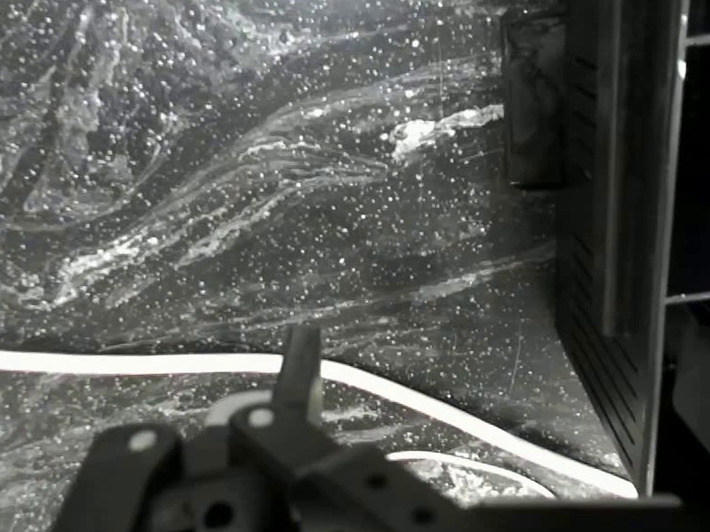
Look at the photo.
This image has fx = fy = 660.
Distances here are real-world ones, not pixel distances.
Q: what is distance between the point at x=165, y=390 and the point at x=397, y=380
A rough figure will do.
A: around 0.12 m
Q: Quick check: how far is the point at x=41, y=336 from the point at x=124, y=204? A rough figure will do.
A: around 0.09 m
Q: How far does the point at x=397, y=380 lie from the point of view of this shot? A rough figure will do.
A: around 0.34 m
